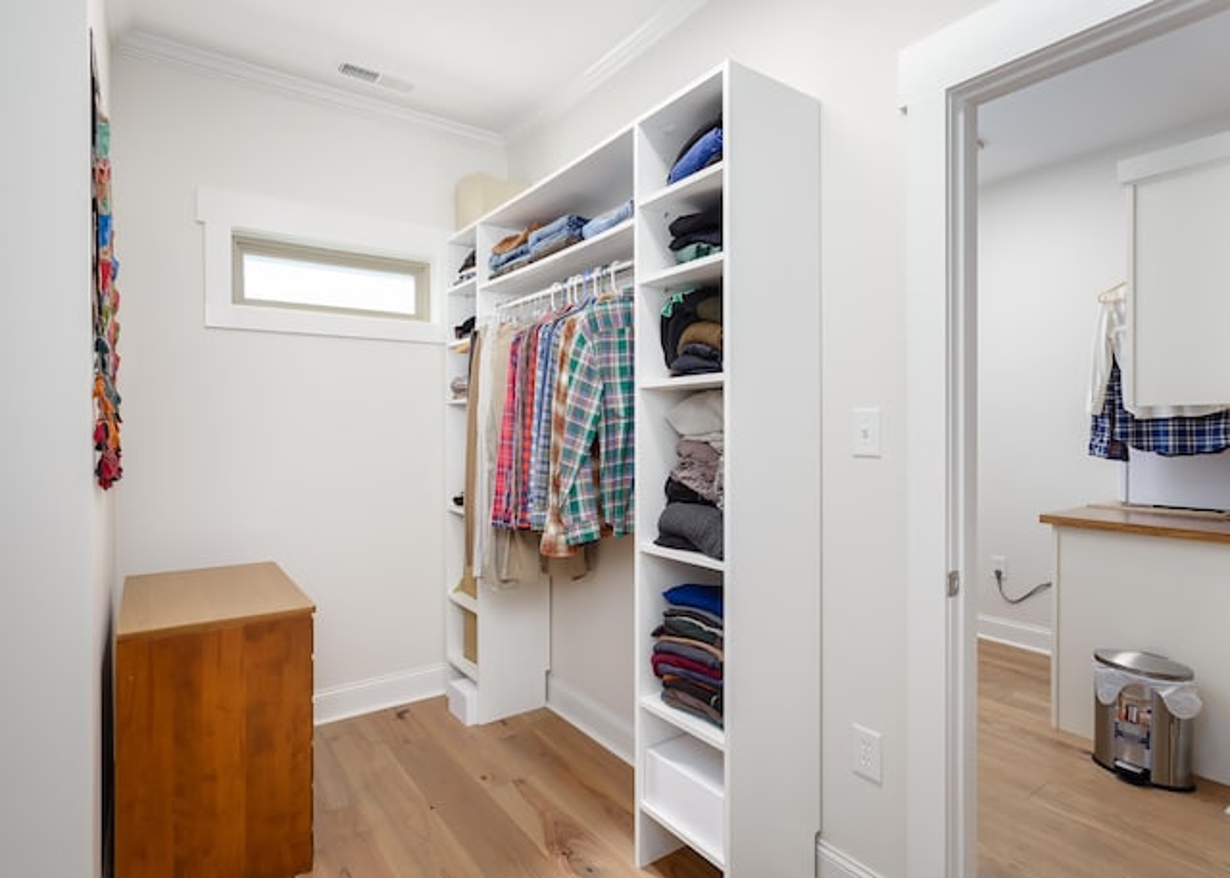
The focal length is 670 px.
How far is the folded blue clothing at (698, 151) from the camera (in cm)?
172.0
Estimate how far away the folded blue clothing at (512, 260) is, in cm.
265.4
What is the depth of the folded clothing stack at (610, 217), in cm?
216.2
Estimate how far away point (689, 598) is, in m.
1.819
